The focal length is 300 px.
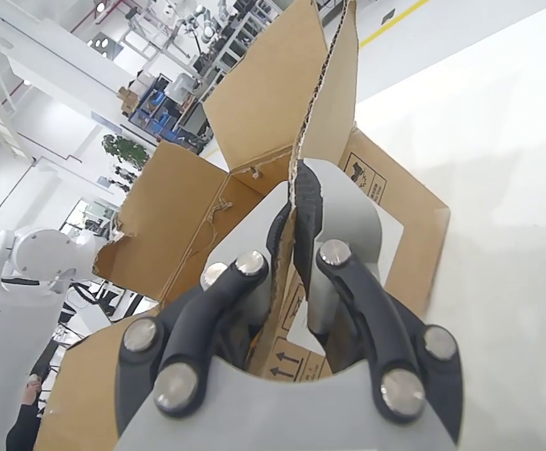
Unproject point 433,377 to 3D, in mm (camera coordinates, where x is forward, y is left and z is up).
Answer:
(67, -35, -34)

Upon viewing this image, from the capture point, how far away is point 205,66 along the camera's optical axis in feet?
16.486

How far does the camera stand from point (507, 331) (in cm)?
22.7

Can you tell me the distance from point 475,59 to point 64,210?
752.9 cm

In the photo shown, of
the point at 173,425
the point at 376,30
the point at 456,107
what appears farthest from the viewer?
the point at 376,30

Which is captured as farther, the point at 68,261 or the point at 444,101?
the point at 68,261

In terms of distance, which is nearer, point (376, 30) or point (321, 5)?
point (376, 30)

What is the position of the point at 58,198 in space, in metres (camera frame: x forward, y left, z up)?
(6.322, 4.402, 0.544)

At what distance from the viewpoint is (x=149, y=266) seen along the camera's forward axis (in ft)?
1.533

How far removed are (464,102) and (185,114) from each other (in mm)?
5585

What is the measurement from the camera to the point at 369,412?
61mm

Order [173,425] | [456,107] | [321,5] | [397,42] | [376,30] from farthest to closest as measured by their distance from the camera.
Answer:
[321,5] > [376,30] > [397,42] > [456,107] > [173,425]

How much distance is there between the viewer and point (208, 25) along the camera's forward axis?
4.476 m

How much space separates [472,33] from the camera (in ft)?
4.070

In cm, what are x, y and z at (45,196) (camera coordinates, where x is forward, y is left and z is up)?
(619.2, 458.1, 55.8)

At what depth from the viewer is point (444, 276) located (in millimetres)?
289

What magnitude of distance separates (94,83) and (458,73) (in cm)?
589.9

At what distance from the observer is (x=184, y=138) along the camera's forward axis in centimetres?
557.2

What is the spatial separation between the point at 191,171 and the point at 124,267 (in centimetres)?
17.2

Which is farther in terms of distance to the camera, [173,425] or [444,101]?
[444,101]

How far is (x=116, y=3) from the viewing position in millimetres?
5973

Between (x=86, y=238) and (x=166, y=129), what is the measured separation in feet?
18.340

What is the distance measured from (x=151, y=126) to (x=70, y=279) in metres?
5.659
